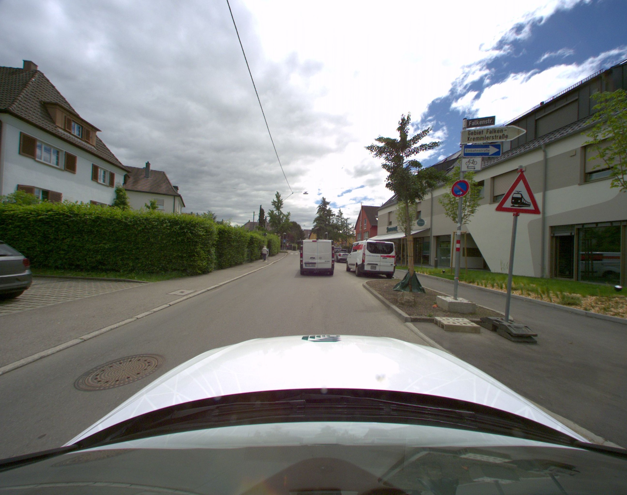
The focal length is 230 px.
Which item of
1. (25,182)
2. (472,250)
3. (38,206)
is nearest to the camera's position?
(38,206)

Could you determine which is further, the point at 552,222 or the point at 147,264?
the point at 552,222

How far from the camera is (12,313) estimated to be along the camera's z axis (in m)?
4.59

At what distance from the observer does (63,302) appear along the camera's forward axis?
5374 mm

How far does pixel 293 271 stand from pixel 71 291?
9.82m

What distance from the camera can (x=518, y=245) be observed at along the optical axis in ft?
44.3

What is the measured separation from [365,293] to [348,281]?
270 cm

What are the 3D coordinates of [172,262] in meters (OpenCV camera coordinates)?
(-6.32, 0.69, 10.19)

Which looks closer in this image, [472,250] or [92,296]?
[92,296]

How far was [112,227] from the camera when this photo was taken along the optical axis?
9.16 meters

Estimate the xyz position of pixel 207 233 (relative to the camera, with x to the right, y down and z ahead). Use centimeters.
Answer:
(-537, -63, 1141)

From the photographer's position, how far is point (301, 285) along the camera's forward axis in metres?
8.95

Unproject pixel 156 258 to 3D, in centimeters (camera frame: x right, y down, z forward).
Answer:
(-678, 49, 986)

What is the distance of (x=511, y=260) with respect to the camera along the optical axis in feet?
45.7

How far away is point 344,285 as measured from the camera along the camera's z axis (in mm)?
9108

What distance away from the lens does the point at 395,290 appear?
766 centimetres

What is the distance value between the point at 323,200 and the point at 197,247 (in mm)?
46195

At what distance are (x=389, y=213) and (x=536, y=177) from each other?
17.9 metres

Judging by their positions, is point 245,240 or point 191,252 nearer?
point 191,252

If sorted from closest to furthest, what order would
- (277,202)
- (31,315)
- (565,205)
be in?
(31,315) < (565,205) < (277,202)

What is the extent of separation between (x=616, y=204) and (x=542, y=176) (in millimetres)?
3421

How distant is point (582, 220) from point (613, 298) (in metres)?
6.81

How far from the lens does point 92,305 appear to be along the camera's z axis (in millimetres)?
5440
